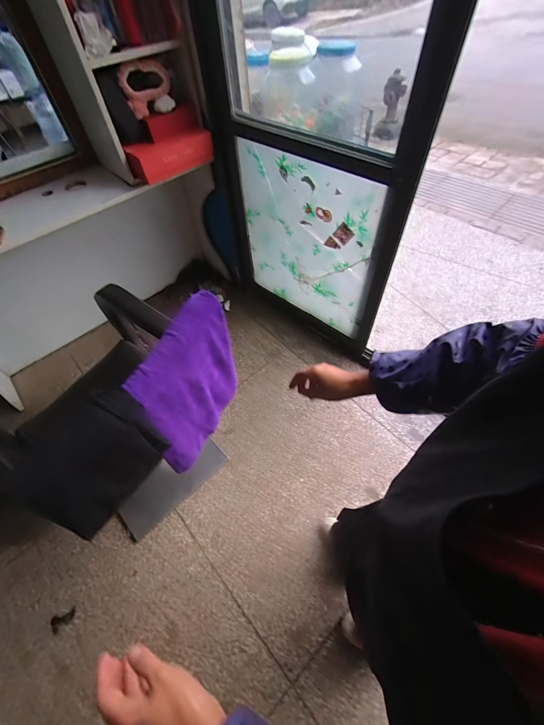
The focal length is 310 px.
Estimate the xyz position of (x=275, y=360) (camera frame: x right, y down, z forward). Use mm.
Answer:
(16, -12, 1618)

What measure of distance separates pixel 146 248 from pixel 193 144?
656 mm

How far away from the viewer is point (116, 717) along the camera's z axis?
289 mm

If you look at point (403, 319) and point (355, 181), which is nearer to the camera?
point (355, 181)

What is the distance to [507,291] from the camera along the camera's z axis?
1.88m

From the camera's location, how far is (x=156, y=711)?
0.929ft

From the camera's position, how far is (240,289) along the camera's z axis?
1909mm

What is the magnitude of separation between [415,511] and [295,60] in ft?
5.61

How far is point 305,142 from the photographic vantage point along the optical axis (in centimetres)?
104.1

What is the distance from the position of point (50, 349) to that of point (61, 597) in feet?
3.95

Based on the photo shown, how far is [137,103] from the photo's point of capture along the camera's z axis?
116.0cm

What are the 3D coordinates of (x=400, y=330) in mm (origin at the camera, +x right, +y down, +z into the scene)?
(705, -176, 1692)

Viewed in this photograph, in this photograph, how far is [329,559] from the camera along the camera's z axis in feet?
3.65

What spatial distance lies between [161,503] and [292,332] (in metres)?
1.02

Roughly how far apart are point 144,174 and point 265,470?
1.29 meters

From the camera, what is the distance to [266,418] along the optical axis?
1438 mm

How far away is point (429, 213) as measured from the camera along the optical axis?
2404 millimetres

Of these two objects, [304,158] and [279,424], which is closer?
[304,158]

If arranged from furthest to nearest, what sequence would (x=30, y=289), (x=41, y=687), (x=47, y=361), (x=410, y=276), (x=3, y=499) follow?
(x=410, y=276) → (x=47, y=361) → (x=30, y=289) → (x=41, y=687) → (x=3, y=499)

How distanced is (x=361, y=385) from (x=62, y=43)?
1.46 metres

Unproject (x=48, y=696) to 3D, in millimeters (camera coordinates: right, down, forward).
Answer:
(-681, 1017, 940)

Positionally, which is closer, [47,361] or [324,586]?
[324,586]

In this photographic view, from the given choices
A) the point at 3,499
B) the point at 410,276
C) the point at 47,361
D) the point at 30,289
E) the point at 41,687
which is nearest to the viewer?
the point at 3,499
